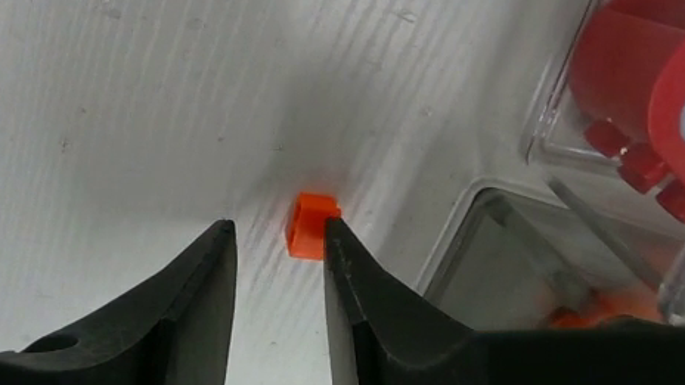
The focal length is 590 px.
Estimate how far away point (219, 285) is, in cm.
11.6
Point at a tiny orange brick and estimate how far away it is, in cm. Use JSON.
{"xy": [312, 224], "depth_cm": 15.5}
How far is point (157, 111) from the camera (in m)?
0.143
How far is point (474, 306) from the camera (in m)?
0.178
